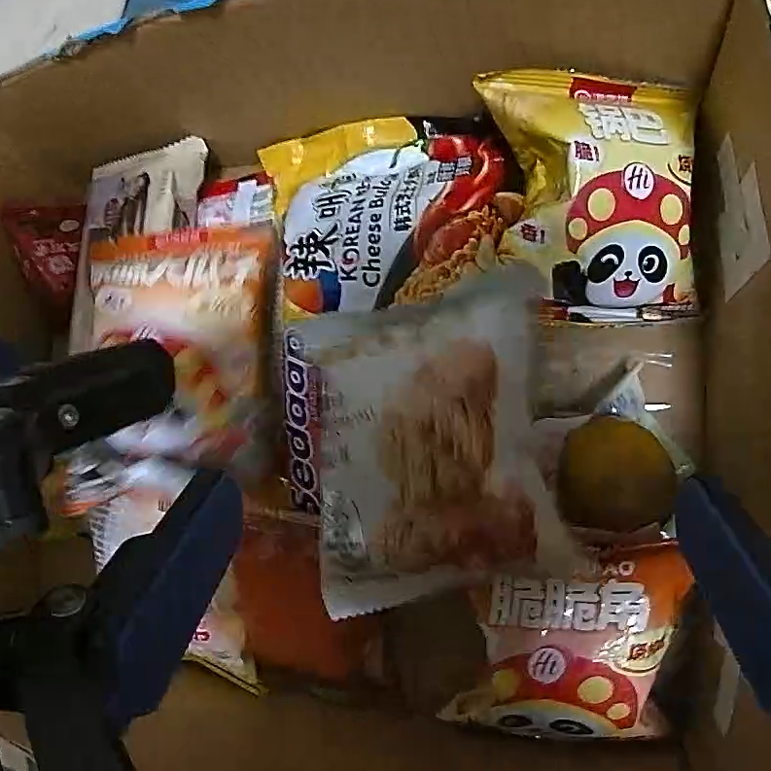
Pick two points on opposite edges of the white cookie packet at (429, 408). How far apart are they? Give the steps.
Actual span ≈ 8.6 cm
Edge pixels: (412, 303), (459, 586)
Apparent span = √((459 − 412)² + (586 − 303)²) = 287 px
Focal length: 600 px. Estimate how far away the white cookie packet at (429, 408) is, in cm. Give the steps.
Depth = focal length × actual span / apparent span = 600 × 8.6 / 287 = 18.0 cm
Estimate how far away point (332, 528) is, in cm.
17.0
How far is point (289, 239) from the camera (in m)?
0.216
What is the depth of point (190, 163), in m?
0.236
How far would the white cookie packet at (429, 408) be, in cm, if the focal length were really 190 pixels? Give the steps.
Depth = focal length × actual span / apparent span = 190 × 8.6 / 287 = 5.7 cm
